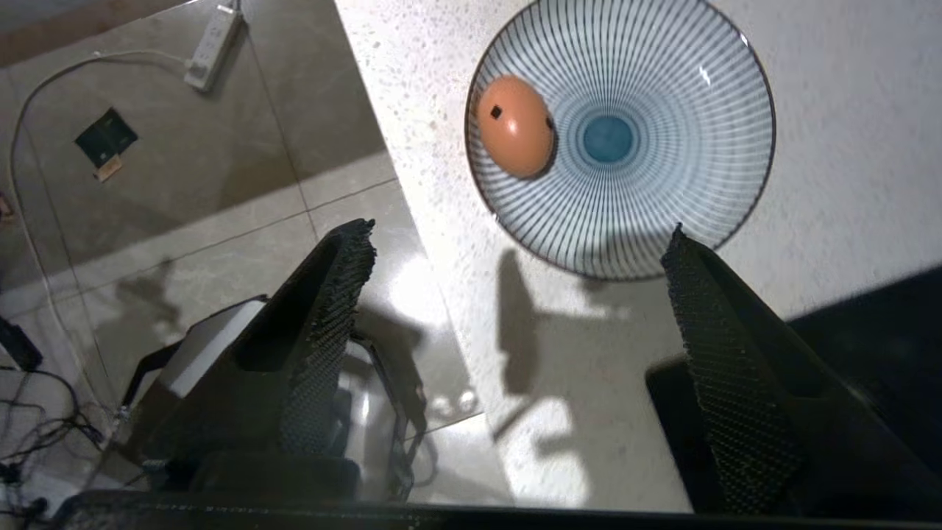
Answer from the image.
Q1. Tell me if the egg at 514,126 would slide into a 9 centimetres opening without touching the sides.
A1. yes

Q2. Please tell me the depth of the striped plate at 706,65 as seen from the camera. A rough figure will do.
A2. Its depth is about 28 centimetres.

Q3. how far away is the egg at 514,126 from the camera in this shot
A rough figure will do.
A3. Its depth is about 26 centimetres.

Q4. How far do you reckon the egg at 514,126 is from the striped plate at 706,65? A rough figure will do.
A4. Around 13 centimetres.

